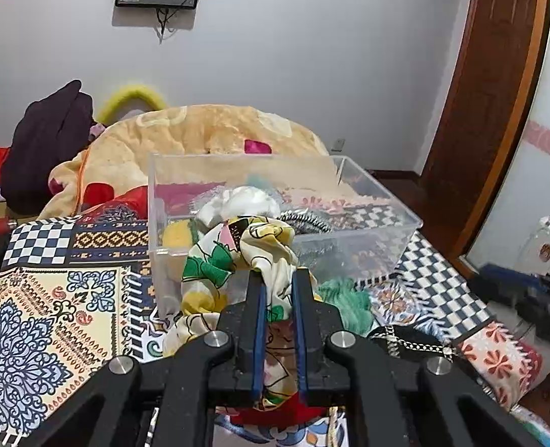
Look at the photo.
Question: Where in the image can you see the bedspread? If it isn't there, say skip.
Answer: [49, 314]

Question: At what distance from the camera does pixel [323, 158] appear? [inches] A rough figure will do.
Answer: 16 inches.

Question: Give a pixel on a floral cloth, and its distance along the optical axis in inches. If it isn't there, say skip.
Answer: [236, 259], 5 inches

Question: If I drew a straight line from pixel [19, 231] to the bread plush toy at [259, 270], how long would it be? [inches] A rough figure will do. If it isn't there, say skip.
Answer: skip

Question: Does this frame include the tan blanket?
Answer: Yes.

